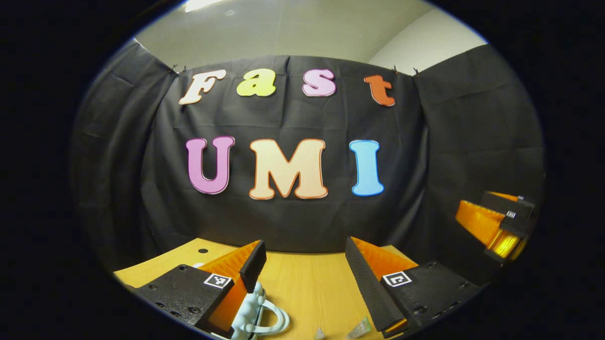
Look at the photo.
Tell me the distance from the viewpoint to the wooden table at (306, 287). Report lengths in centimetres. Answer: ~43.0 centimetres.
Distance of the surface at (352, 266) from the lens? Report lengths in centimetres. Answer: ~11.8 centimetres.
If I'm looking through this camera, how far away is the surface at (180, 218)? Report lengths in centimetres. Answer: ~71.2 centimetres.
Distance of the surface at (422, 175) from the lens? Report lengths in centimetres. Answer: ~70.1 centimetres.
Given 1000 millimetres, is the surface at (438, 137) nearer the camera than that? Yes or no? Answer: Yes.
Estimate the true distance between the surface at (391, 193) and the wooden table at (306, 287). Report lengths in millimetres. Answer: ~622 millimetres.
